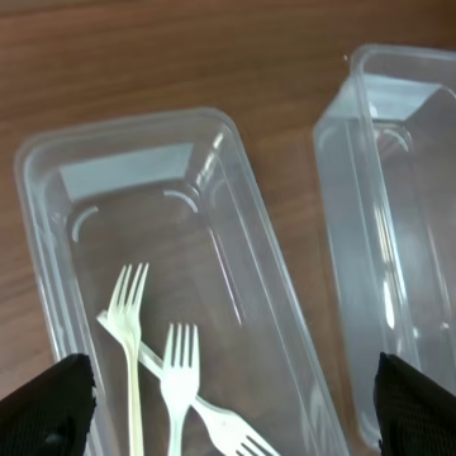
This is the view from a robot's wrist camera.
How far in front of the end effector tip, along its axis, is the white fork at column 180, row 367? Answer in cm.
Answer: 16.1 centimeters.
Compute the distance along the gripper's forward axis from the finger tips to the container at column 414, row 143. Answer in cm.
Answer: 34.3 centimeters.
The white fork at column 180, row 367, relative to the gripper: left side or right side?
Answer: Left.
Does the end effector have to travel left to line up with the container at column 414, row 143?
Answer: No.
